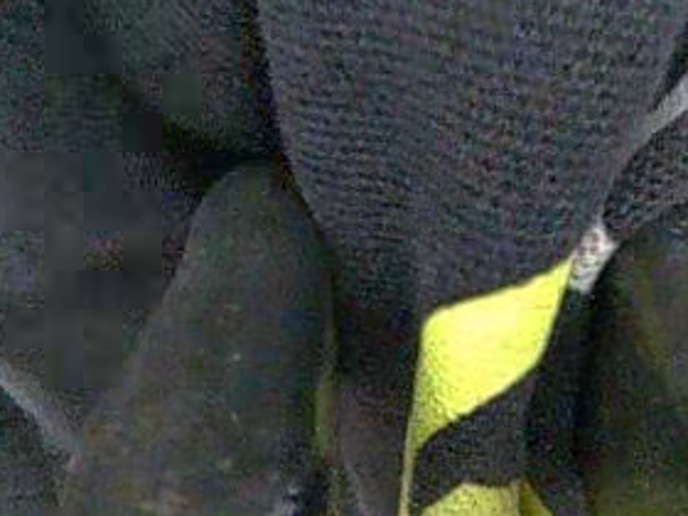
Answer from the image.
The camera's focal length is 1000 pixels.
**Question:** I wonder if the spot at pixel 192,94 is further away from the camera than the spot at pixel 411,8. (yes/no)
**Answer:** yes

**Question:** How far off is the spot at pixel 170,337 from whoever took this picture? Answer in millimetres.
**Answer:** 67 millimetres

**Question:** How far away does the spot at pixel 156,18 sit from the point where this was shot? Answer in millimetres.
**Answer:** 80 millimetres

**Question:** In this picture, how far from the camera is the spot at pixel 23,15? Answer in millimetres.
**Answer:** 79 millimetres

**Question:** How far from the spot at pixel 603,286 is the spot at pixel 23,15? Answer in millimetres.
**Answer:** 50 millimetres

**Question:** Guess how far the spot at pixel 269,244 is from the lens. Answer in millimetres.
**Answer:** 77 millimetres

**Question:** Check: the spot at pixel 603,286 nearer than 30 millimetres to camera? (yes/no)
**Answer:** no

